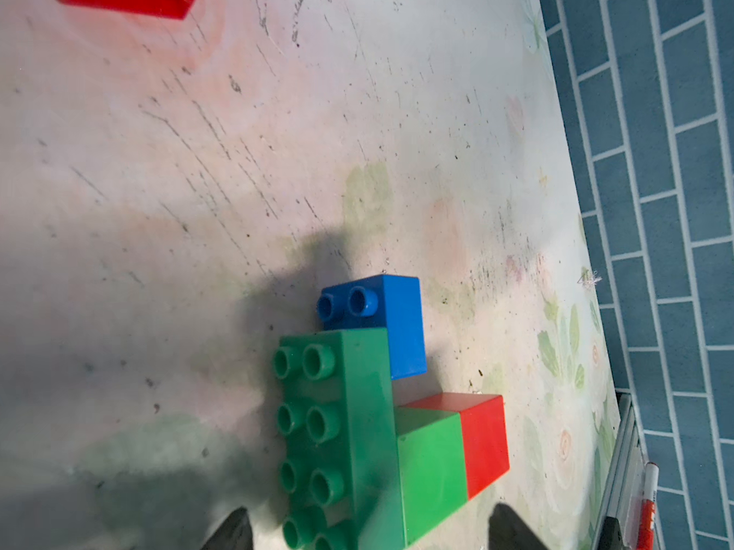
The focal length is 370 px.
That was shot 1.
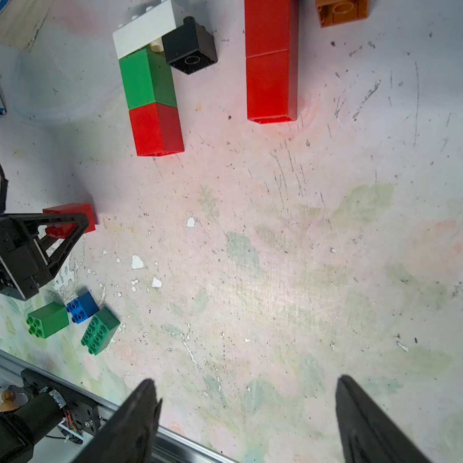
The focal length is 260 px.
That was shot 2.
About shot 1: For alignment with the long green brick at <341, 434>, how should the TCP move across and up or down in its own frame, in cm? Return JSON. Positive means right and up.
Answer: {"right_cm": -0.8, "up_cm": 1.5}
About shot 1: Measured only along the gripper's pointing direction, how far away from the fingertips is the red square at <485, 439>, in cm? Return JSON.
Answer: {"value_cm": 4.4}
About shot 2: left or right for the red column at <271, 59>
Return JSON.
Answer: {"value": "right"}
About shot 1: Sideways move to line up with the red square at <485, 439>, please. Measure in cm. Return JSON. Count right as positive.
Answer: {"right_cm": 4.5}
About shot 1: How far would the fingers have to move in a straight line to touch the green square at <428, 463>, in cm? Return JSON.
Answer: {"value_cm": 2.8}
